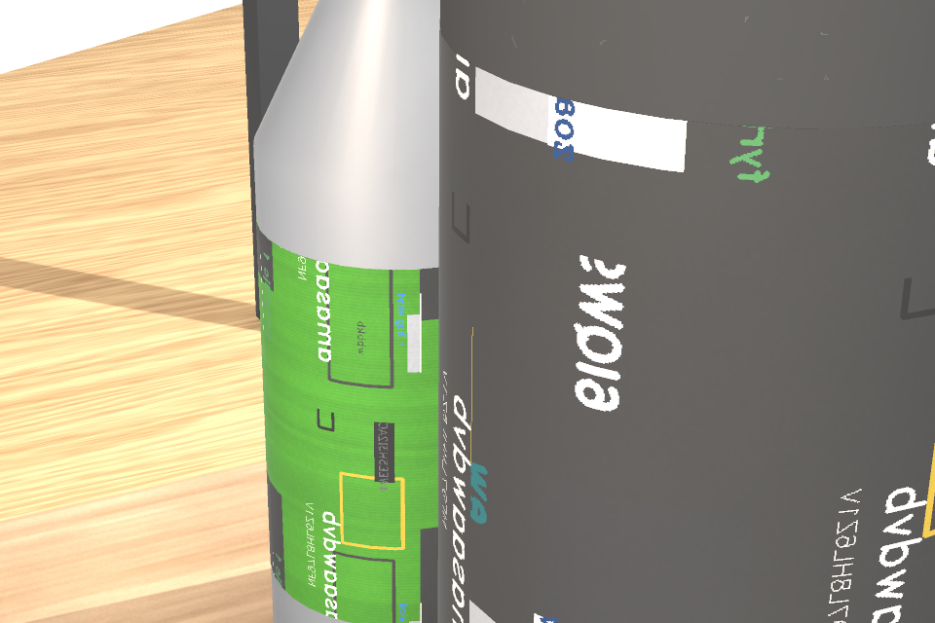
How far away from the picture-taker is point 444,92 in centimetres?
24.6

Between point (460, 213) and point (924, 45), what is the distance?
6.7 cm

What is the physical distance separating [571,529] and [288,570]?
5.48 inches

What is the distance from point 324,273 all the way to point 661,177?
0.419 feet

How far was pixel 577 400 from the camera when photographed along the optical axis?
0.234m

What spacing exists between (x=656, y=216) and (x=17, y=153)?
3185mm

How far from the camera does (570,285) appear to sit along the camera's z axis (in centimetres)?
22.9

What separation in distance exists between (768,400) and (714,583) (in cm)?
2.8

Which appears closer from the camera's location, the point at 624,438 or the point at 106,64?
the point at 624,438

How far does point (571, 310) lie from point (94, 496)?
6.577ft

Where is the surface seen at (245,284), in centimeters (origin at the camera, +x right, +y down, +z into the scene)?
(-33.6, -4.1, 274.9)

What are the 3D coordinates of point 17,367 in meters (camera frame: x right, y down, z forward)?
(-0.617, 0.077, 2.484)

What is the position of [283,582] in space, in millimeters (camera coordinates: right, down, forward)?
(-38, 56, 373)

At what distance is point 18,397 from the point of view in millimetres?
2403

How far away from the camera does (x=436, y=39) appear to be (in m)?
0.326

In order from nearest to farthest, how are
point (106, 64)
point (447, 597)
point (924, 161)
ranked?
point (924, 161) < point (447, 597) < point (106, 64)

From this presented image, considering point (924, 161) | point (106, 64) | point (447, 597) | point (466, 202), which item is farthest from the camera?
point (106, 64)

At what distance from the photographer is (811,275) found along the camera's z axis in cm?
21.8

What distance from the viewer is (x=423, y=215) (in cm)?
32.6

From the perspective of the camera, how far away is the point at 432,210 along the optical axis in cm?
32.6

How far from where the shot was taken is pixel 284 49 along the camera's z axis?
243.7 centimetres

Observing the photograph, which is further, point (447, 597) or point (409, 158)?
point (409, 158)

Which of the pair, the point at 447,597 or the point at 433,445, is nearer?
the point at 447,597
